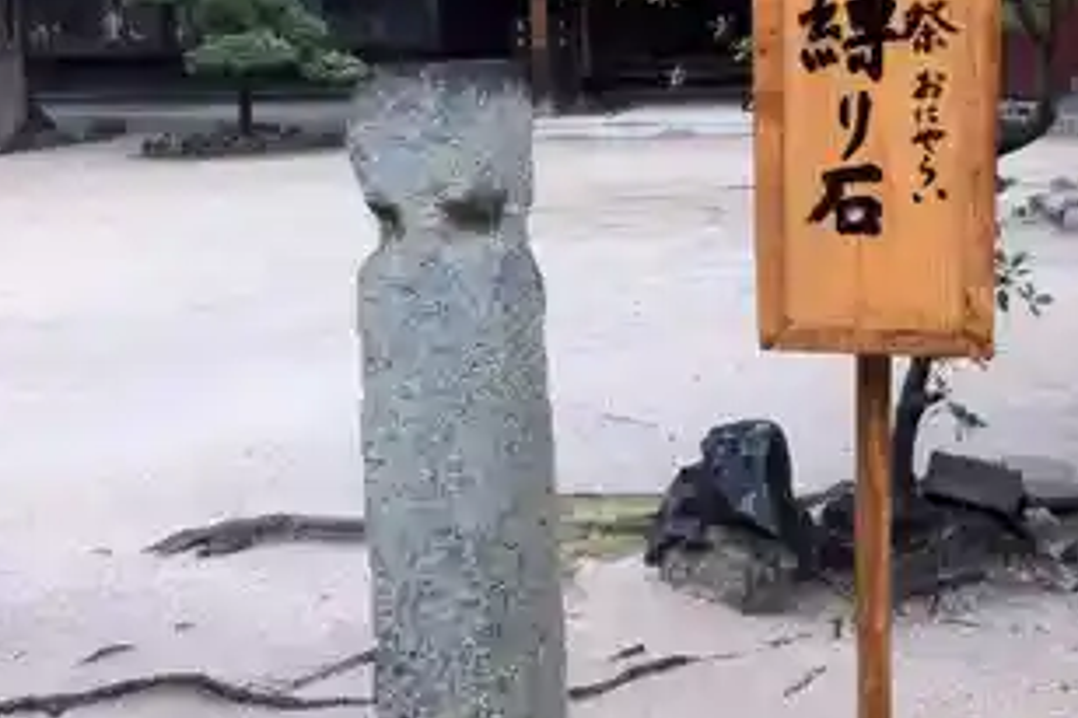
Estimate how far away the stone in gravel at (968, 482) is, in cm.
563.7
